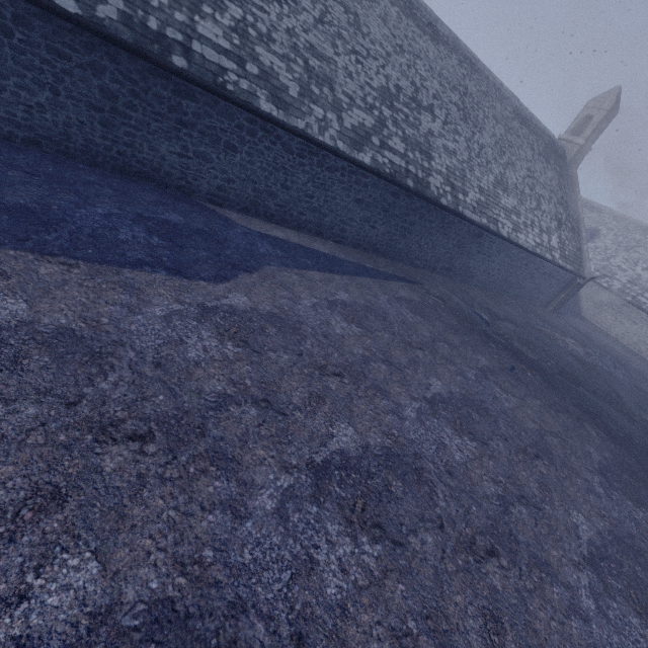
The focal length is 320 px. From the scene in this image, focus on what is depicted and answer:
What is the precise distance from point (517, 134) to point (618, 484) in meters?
18.4

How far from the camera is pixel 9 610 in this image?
2.21 meters

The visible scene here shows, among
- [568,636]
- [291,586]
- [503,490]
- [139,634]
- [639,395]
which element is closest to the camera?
[139,634]

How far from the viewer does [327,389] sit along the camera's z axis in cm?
549

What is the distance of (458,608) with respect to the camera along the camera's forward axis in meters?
3.58

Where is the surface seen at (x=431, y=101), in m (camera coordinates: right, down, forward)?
(4.50, -9.28, 13.53)

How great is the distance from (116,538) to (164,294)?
3760 millimetres

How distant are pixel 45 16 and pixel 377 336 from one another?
369 inches

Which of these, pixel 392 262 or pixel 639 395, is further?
pixel 639 395

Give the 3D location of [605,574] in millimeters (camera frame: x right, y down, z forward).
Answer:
(4345, 3861, 4992)

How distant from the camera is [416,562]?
12.4 feet

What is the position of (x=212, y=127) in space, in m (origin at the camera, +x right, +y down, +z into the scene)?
(-2.95, -5.19, 8.53)

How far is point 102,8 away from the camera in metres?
6.65

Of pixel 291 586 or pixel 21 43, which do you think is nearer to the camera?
pixel 291 586

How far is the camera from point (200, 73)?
7703 millimetres

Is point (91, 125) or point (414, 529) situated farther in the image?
point (91, 125)

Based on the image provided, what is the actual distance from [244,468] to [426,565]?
242 centimetres

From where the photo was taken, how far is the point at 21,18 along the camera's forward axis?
6.24m

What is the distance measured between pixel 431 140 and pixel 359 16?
4965 millimetres

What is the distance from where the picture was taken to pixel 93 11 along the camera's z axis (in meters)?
6.54

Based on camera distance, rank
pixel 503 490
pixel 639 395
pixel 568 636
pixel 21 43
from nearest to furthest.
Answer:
1. pixel 568 636
2. pixel 503 490
3. pixel 21 43
4. pixel 639 395

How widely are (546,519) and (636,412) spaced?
1116 centimetres

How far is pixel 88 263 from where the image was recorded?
17.3ft
